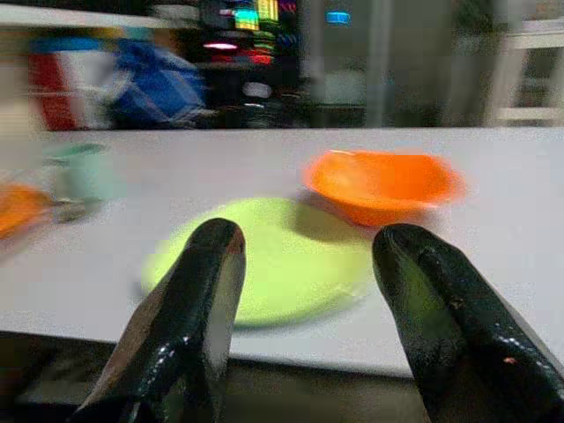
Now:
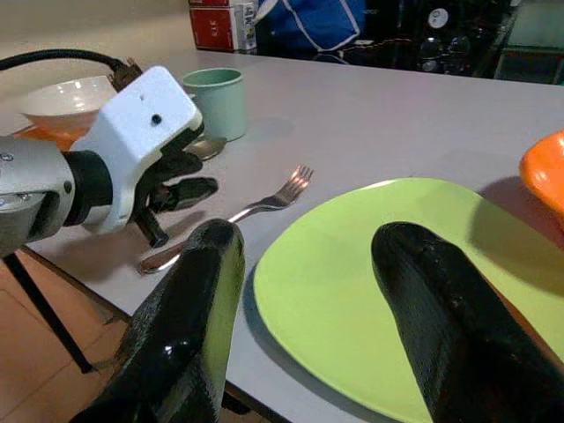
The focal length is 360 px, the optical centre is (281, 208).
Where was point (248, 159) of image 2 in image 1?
[123, 210]
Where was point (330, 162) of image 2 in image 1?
[191, 200]
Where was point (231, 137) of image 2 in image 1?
[102, 196]
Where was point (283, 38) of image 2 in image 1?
[134, 114]
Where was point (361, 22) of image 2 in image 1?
[201, 97]
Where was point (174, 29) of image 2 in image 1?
[17, 114]
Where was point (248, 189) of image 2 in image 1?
[127, 230]
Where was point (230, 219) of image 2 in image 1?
[117, 252]
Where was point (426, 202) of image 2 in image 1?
[261, 210]
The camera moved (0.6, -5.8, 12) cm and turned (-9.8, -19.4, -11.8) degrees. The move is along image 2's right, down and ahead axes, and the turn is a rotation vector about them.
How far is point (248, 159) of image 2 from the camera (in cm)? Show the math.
In image 1: (123, 210)
Lens distortion: small
With the camera's turn undone = (123, 210) rotated by (9.8, 19.4, 11.8) degrees = (261, 132)
Shift in y = 132 - 159 = -27 px
Pixels from centre = 132 - 208 = -76 px
Depth = (focal length * move down - pixels from centre * move ahead) / shift = (360 * (-5.8) - (-76) * 12) / (-27) = (-2088 - (-912)) / (-27) = -1176 / (-27) = 43.6 cm
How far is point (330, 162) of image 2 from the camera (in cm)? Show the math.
In image 1: (191, 200)
Lens distortion: small
With the camera's turn undone = (191, 200) rotated by (9.8, 19.4, 11.8) degrees = (324, 133)
Shift in y = 133 - 162 = -29 px
Pixels from centre = 133 - 208 = -75 px
Depth = (focal length * move down - pixels from centre * move ahead) / shift = (360 * (-5.8) - (-75) * 12) / (-29) = (-2088 - (-900)) / (-29) = -1188 / (-29) = 41.0 cm
